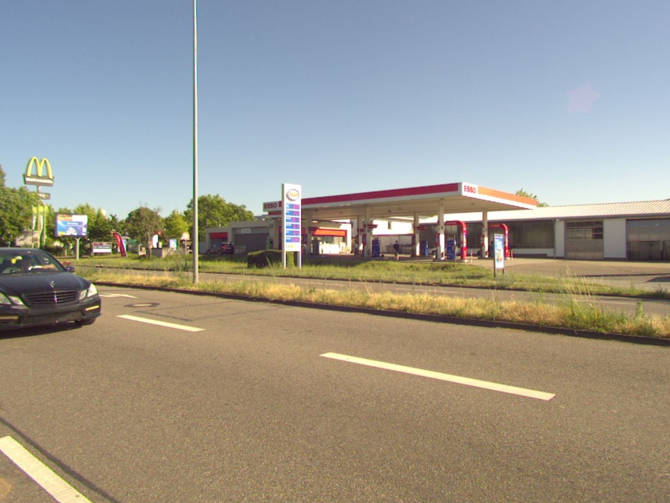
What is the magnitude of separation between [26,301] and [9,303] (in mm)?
249

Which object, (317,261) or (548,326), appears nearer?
(548,326)

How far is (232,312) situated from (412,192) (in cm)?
3077

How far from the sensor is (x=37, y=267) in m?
10.9

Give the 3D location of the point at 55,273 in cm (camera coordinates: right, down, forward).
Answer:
(-552, 41, 988)

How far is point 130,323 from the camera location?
385 inches

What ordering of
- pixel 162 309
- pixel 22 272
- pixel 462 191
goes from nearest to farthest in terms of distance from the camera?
1. pixel 22 272
2. pixel 162 309
3. pixel 462 191

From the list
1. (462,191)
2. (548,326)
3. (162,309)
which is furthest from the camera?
(462,191)

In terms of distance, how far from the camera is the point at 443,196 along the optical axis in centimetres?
3816

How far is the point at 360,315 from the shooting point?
10.5 m

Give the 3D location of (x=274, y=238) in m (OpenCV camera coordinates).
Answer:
(-7.46, -1.52, 61.21)

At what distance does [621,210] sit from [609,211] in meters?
1.20

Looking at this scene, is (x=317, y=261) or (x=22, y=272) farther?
(x=317, y=261)

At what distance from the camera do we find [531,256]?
56.9m

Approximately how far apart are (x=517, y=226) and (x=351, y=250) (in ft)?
79.4

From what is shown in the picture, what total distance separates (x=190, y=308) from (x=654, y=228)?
5126cm

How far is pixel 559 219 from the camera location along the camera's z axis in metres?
54.4

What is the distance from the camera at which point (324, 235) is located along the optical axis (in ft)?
224

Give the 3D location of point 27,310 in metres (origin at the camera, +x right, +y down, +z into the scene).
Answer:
(-5.16, 0.96, 8.38)

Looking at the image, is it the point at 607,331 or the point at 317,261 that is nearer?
the point at 607,331

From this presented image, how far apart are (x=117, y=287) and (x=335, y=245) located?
53123 millimetres

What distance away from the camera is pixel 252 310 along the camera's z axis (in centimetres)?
1164

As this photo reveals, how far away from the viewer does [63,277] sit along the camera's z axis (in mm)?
9648
